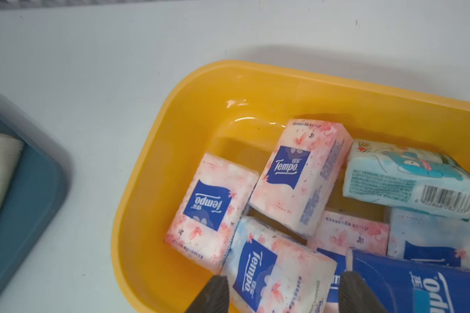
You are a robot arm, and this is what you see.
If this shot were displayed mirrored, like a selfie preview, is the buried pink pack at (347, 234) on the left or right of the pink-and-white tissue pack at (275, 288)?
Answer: left
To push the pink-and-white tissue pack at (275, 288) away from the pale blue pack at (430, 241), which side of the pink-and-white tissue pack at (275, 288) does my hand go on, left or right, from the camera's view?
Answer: right
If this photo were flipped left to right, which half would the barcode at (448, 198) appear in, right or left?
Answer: left
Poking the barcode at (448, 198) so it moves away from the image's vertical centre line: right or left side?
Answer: left
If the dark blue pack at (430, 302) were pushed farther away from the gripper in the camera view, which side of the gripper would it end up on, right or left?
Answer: right
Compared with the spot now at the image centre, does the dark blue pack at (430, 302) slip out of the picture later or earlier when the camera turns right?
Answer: later
